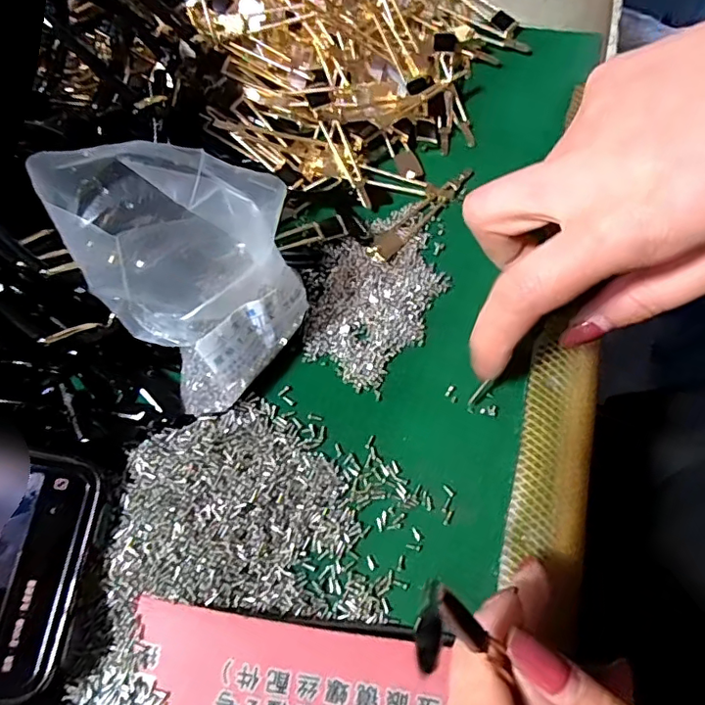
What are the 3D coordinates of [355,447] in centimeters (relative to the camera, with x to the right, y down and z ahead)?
(0.1, 3.9, 22.3)

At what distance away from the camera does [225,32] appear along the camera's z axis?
262mm

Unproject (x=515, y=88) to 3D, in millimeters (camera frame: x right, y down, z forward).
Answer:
(84, -137, 285)

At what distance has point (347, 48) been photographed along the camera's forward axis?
265 mm

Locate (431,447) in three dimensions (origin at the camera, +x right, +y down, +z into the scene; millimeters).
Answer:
(32, 39, 223)

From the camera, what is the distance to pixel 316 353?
9.26 inches

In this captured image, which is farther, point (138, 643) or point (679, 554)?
point (679, 554)

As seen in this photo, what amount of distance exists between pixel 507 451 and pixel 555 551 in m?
0.040

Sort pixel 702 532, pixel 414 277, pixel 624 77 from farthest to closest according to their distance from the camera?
pixel 702 532
pixel 414 277
pixel 624 77

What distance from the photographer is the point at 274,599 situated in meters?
0.202

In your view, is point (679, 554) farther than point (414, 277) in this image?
Yes

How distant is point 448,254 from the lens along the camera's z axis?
0.251 m

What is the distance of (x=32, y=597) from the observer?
0.182m

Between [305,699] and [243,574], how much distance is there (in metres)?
0.047

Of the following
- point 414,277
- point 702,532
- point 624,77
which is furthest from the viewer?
point 702,532

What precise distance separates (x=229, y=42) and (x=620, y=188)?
19.4cm

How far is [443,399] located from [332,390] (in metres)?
0.046

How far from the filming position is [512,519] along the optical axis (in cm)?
21.2

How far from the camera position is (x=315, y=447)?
22.2 centimetres

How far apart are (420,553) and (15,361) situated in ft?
0.575

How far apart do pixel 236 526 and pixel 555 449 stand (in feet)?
0.416

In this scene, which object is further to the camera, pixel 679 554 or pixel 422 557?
pixel 679 554

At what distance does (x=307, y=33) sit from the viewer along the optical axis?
0.869 ft
